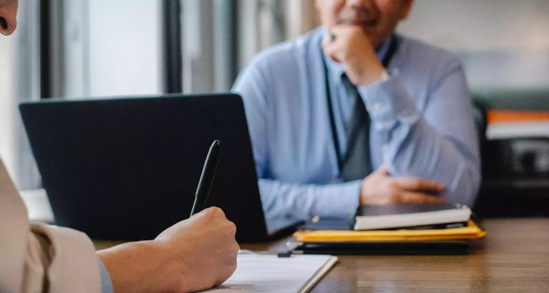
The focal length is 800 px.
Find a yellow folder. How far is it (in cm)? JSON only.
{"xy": [389, 235], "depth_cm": 108.7}
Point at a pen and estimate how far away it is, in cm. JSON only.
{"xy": [206, 177], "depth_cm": 95.5}
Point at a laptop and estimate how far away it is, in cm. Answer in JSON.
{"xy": [142, 162], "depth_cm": 109.7}
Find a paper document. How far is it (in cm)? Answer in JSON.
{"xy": [275, 273], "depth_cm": 93.1}
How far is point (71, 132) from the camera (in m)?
1.11
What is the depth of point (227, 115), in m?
1.07
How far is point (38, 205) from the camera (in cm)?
157.6
